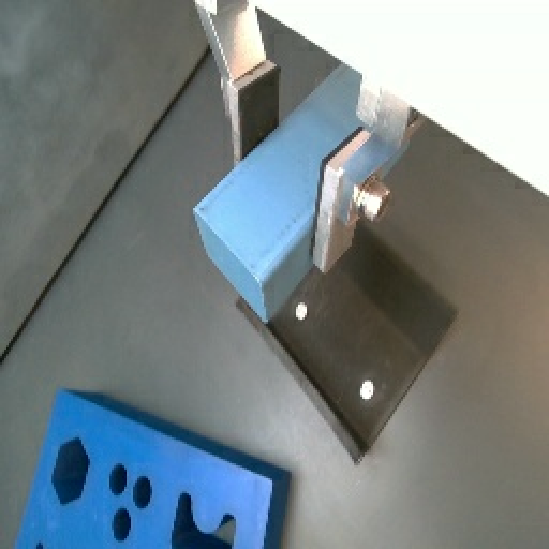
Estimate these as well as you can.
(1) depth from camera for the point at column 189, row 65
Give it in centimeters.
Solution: 42.3
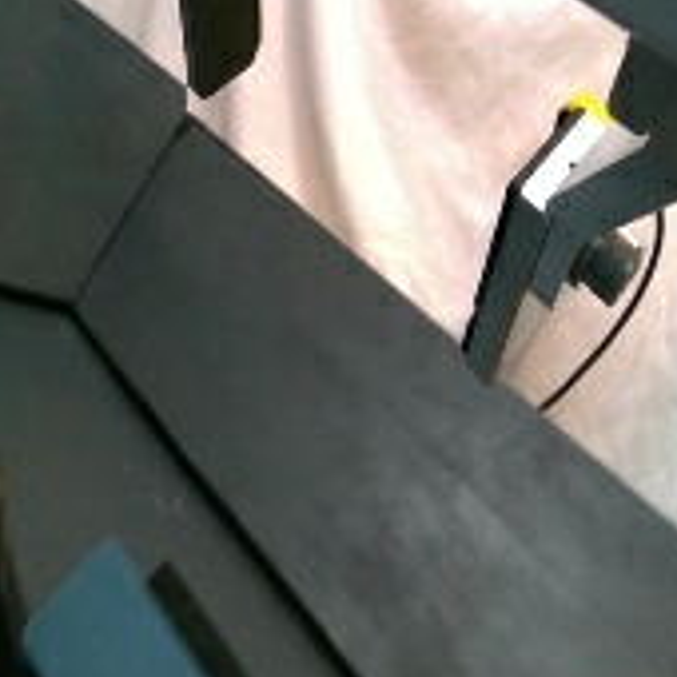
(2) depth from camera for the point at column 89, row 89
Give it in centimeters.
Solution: 51.9
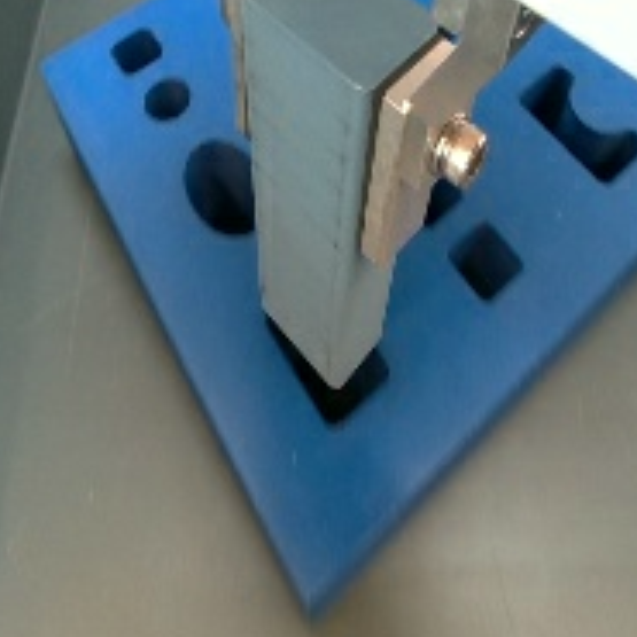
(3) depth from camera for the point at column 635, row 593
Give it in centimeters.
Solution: 21.7
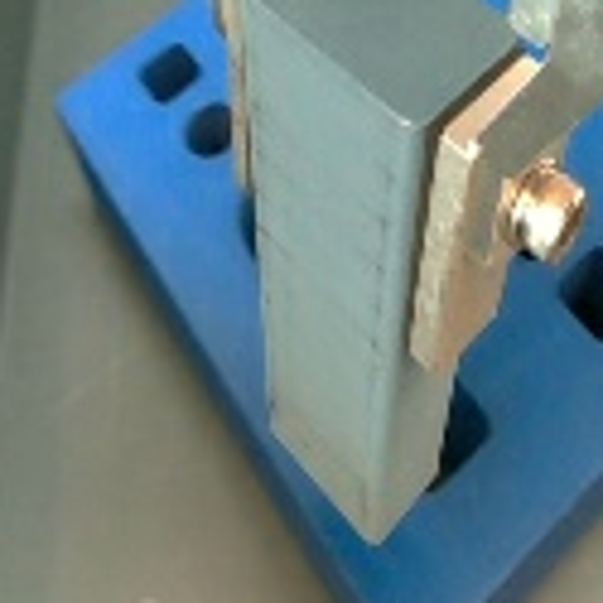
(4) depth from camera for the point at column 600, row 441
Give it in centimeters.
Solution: 22.9
